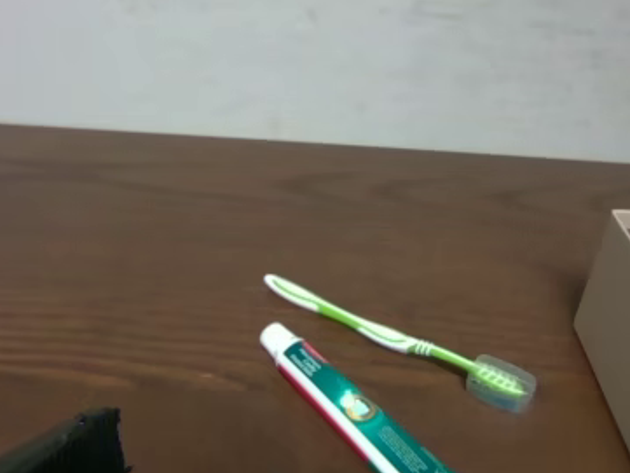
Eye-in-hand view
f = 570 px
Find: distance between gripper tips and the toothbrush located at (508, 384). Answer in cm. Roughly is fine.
around 24cm

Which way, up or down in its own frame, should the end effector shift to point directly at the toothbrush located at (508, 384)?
down

